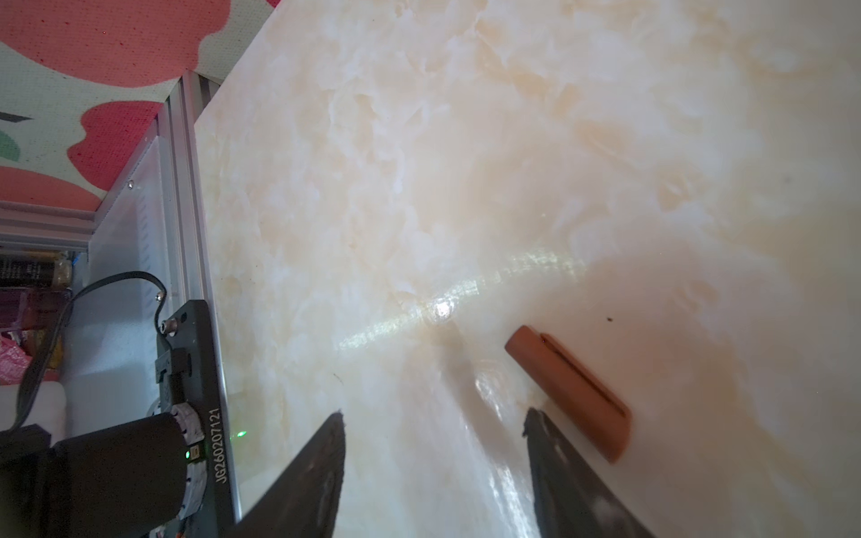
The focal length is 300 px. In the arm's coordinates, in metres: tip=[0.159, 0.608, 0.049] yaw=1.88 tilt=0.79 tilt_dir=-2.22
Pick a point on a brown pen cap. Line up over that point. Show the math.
Brown pen cap: at (599, 413)
Going straight down, the gripper lands at: (467, 402)
Offset right in the image ≈ 0.047 m
Offset up in the image ≈ 0.005 m, after correcting for the viewing angle (in raw pixels, the point is below the landing spot)
Image right, in the arm's axes = (cos(yaw), sin(yaw)) = (cos(1.88), sin(1.88)) = (-0.304, 0.953)
Image up, in the arm's axes = (-sin(yaw), cos(yaw)) = (-0.953, -0.304)
Move = offset right * image right + offset up * image up = 0.047 * (-0.304, 0.953) + 0.005 * (-0.953, -0.304) = (-0.019, 0.043) m
New position = tip + move = (0.159, 0.608) + (-0.019, 0.043) = (0.140, 0.651) m
Length of the move = sqrt((-0.019)^2 + 0.043^2) = 0.047 m
Lined up before the move (within 0.02 m)? 0.047 >= 0.02, so no
